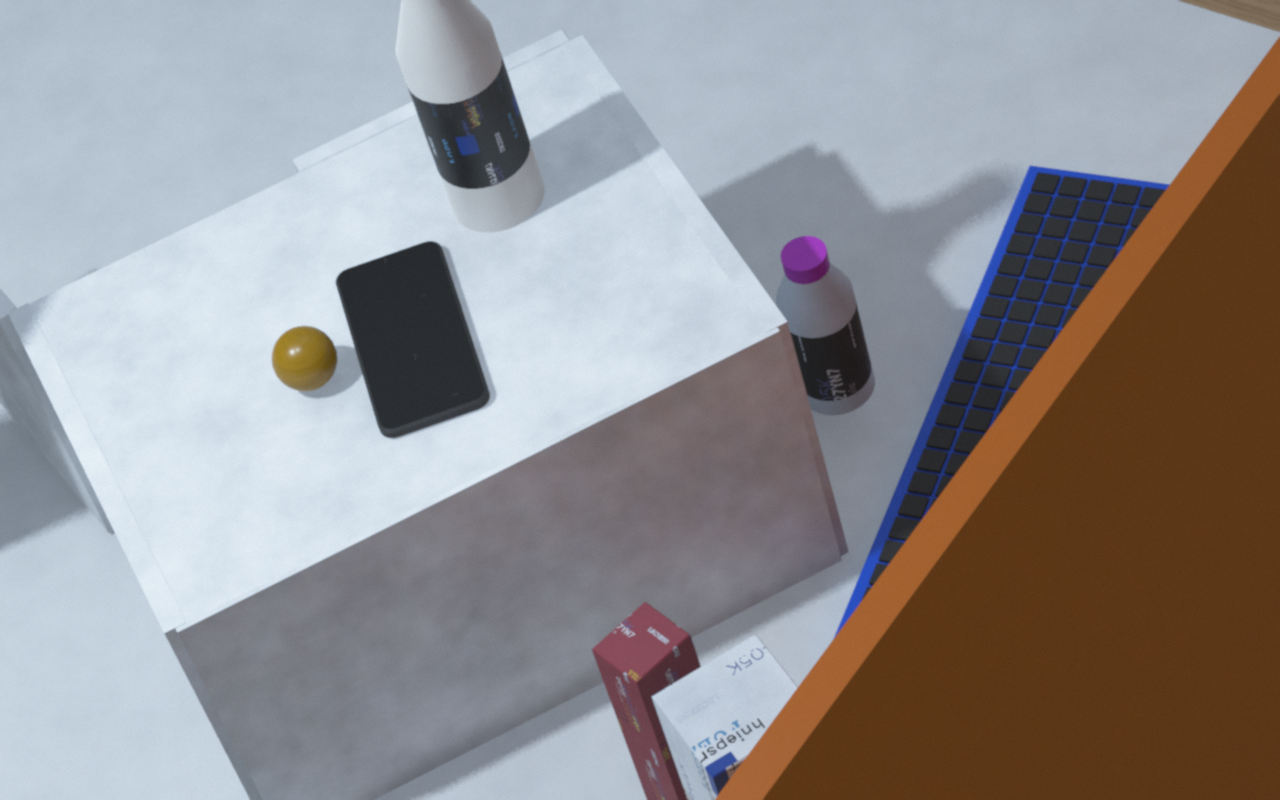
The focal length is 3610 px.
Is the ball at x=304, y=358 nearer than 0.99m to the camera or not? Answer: No.
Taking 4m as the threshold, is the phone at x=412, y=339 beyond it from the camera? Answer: No.
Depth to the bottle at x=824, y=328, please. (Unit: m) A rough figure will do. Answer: 2.3
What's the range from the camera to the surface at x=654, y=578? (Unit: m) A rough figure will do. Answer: 2.2
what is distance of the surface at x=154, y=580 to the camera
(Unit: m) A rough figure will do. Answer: 2.1
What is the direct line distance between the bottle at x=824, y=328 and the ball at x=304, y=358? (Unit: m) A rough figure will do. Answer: 0.4
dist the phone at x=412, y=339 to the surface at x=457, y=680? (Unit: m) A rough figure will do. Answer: 0.2
